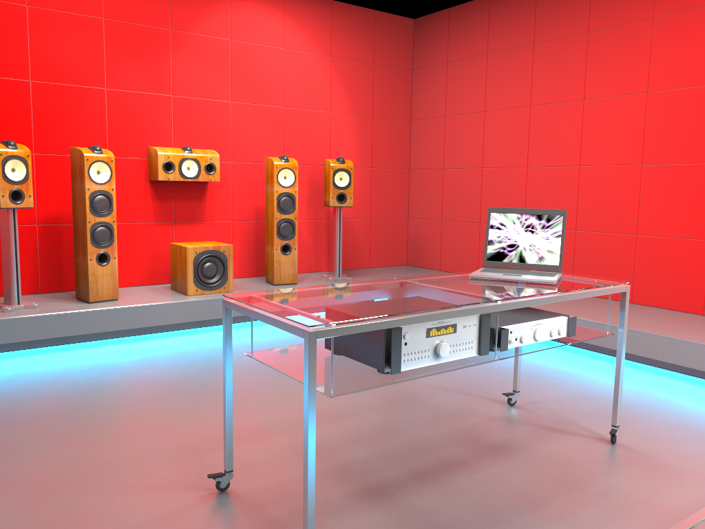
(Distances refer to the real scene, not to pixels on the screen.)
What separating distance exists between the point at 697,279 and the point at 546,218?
207 centimetres

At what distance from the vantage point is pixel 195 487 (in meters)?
2.14

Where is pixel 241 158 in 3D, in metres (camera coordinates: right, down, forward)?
(-0.95, -0.91, 5.22)

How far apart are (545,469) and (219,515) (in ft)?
4.00

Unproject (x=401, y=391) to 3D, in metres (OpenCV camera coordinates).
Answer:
(0.26, 0.66, 3.19)

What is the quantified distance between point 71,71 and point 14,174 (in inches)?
40.4

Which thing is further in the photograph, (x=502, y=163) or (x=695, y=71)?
(x=502, y=163)

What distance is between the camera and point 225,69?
5.05 m

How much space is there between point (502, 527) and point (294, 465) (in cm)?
80

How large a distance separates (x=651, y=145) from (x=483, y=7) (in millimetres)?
2069

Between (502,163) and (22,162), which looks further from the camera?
(502,163)

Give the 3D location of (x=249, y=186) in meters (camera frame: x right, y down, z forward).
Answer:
(-0.89, -0.68, 5.30)

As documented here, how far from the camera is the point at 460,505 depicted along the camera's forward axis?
2.05 metres

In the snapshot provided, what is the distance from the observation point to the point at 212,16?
4938 mm

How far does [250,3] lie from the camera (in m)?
5.12

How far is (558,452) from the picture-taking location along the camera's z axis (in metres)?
2.48

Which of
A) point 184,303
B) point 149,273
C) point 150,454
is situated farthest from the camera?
point 149,273

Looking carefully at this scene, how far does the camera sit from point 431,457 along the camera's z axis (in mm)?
2412

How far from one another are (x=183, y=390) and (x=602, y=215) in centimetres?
328

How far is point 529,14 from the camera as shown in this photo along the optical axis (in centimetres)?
503

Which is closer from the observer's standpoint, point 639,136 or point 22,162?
point 22,162

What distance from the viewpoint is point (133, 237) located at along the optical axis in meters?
4.76

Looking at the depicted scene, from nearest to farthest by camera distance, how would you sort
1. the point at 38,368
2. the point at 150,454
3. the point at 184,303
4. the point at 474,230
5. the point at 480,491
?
the point at 480,491 < the point at 150,454 < the point at 38,368 < the point at 184,303 < the point at 474,230
